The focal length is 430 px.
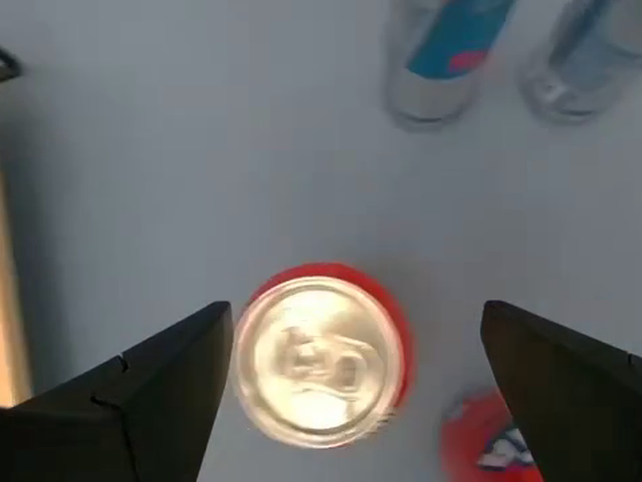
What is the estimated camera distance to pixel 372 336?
0.134 m

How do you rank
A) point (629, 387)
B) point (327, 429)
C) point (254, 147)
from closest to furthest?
point (629, 387)
point (327, 429)
point (254, 147)

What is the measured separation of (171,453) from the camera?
0.240 feet

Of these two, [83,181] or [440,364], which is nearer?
[440,364]

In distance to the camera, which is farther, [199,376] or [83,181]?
[83,181]

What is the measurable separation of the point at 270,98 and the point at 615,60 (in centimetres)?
19.0

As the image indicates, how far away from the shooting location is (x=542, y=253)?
9.98 inches

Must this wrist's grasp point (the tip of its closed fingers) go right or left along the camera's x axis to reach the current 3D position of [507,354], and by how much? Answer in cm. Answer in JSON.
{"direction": "right", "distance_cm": 3.1}

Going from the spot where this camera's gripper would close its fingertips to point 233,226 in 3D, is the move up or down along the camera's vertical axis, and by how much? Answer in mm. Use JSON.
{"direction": "up", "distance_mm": 29}

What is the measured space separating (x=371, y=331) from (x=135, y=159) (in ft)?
0.737

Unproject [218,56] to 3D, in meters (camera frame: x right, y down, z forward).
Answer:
(-0.070, -0.125, 0.294)

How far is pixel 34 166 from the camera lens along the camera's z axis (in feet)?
0.972

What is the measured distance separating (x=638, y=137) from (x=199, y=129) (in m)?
0.271

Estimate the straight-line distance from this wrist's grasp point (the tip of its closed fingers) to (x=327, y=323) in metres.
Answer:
0.028

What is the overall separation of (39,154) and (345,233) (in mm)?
220

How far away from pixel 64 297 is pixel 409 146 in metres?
0.243

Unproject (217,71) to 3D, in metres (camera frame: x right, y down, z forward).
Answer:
(-0.070, -0.115, 0.293)

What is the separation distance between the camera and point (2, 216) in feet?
0.826

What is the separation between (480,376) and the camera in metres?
0.247

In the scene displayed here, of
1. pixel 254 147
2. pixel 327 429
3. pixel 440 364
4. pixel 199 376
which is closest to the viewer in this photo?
pixel 199 376

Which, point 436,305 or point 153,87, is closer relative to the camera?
point 436,305

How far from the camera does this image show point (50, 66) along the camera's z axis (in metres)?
0.307

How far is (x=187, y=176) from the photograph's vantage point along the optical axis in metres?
0.284

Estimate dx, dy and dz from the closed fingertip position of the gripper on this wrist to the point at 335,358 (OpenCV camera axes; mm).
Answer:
(-5, 16, 25)

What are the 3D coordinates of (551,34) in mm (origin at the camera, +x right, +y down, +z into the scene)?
(143, -128, 268)

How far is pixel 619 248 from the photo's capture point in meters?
0.250

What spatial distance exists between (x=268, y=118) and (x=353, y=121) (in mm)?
56
